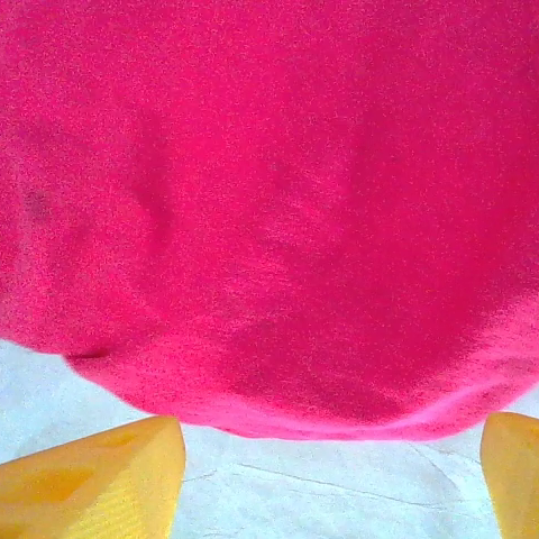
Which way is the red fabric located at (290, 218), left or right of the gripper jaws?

left

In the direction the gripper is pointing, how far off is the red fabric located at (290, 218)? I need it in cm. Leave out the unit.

9.2

